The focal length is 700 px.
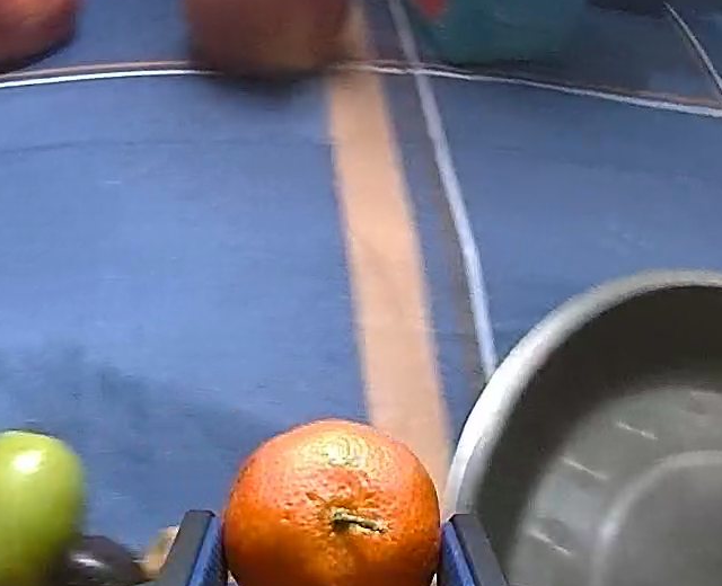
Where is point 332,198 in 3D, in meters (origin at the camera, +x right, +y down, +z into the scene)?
(-0.011, -0.037, 0.272)

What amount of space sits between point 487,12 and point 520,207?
104mm

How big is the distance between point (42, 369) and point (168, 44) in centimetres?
18.1

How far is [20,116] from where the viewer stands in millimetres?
279

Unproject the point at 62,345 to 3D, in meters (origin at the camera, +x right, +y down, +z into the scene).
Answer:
(-0.102, 0.017, 0.222)

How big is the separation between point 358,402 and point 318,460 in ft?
0.36

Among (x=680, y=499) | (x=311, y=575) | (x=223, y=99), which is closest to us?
(x=311, y=575)

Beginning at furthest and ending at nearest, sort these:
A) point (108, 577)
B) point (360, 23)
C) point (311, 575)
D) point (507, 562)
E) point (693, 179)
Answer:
point (360, 23) → point (693, 179) → point (507, 562) → point (108, 577) → point (311, 575)

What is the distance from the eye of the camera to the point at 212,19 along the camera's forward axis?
0.923 ft

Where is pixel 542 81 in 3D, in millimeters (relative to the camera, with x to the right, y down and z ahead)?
(94, -111, 341)

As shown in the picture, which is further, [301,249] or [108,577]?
[301,249]

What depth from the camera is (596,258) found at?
276 mm

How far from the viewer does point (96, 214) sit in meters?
0.25

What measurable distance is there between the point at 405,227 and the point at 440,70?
0.11 m

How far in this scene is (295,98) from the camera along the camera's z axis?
0.30 metres

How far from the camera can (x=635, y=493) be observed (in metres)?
0.23

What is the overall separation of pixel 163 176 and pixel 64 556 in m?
0.16

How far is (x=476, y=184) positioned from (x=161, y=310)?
140mm

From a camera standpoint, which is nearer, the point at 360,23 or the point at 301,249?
the point at 301,249

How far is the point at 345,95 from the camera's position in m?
0.31

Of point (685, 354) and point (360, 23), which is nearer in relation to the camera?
point (685, 354)

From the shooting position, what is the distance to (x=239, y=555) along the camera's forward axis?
0.364 feet

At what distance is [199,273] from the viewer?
0.803 ft
